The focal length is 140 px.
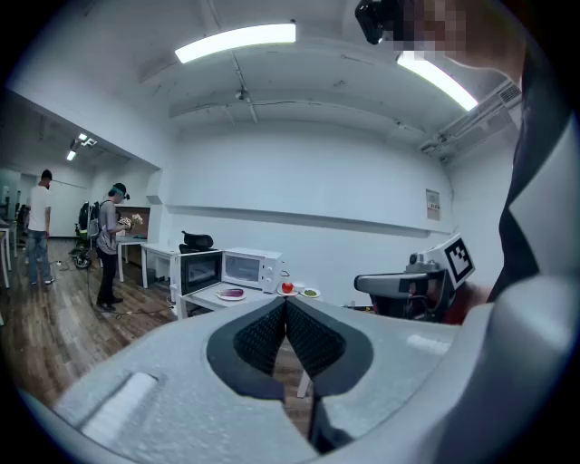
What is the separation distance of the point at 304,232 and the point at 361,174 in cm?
129.6

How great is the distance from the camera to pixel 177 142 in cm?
209.9

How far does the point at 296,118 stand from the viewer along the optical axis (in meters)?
1.98

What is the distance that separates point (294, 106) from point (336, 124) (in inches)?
31.11

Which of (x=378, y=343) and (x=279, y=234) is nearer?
(x=378, y=343)

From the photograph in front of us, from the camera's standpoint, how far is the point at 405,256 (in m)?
1.93

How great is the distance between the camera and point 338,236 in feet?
6.64

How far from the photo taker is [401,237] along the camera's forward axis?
1.95m

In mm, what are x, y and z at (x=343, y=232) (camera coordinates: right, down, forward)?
(842, 36, 2021)

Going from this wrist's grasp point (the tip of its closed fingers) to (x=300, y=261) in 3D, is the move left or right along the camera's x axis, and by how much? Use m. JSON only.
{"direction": "right", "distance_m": 0.178}

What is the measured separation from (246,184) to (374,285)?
2139 millimetres

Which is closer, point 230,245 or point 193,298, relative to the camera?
point 193,298

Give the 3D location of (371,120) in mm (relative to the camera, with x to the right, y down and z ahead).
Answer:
(1381, -1839, 1709)

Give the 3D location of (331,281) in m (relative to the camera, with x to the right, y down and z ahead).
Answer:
(0.671, 0.802, 2.012)

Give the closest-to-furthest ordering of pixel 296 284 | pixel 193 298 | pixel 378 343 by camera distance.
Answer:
pixel 378 343, pixel 193 298, pixel 296 284

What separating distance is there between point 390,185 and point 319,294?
2.11 meters

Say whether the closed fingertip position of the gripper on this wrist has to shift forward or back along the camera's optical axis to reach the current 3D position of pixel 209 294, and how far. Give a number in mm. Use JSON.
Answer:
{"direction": "forward", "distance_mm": 642}

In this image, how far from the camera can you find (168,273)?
80.93 inches

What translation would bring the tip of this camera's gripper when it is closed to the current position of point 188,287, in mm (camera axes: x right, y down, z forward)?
(-603, 290, 564)

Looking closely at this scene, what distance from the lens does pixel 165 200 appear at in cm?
211.2

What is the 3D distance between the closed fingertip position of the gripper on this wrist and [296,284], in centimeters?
93.0

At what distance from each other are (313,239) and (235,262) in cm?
122.2

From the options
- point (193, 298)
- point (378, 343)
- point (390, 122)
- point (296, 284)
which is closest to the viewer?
point (378, 343)

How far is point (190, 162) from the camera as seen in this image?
2.10 m

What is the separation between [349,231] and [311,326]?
84.89 inches

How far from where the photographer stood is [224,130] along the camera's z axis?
2.08 meters
